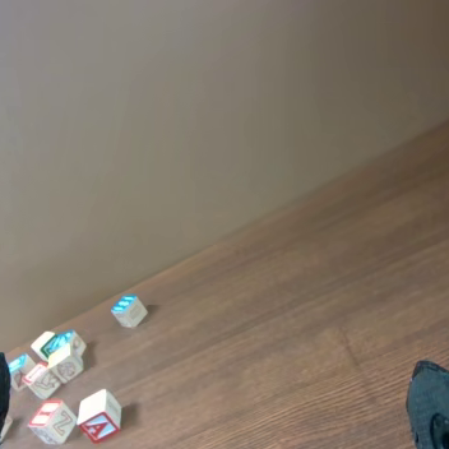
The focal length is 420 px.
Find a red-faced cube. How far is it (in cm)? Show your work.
Location: (101, 410)
Endpoints: (86, 398), (112, 433)
Size in the image = √((112 − 86)² + (433 − 398)²) = 44 px
True size ≈ 4.0 cm
Depth = focal length × true size ÷ size in the image = 420 × 4.0 ÷ 44 = 38.2 cm
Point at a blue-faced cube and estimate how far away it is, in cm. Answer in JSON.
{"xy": [129, 311], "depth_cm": 53.9}
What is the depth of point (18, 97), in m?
0.544
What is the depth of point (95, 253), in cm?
63.7
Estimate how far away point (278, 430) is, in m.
0.303
